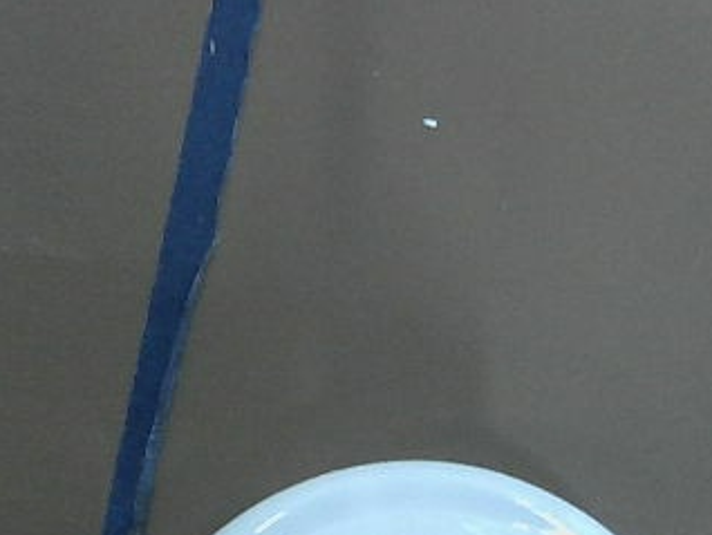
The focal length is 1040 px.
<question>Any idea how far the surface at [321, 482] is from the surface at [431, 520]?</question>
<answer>~2 cm</answer>
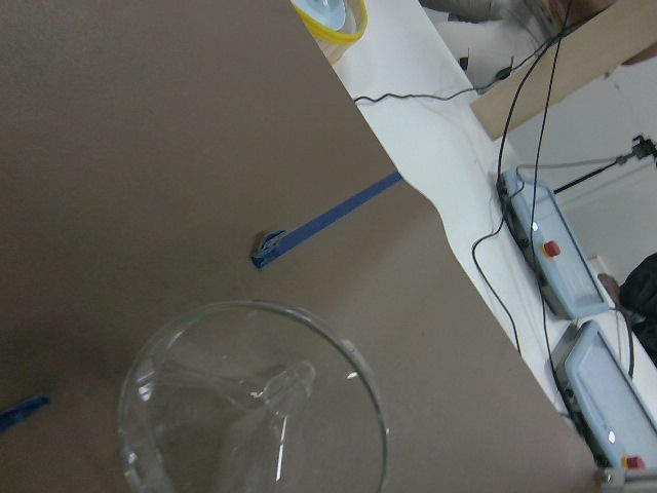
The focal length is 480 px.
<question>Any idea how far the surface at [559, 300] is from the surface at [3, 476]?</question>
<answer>~79 cm</answer>
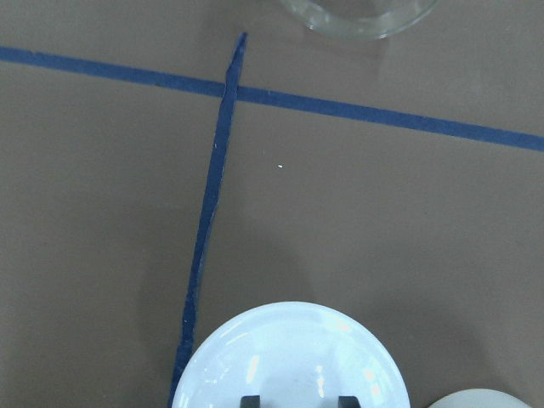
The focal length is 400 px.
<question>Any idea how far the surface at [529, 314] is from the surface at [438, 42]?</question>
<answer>~18 cm</answer>
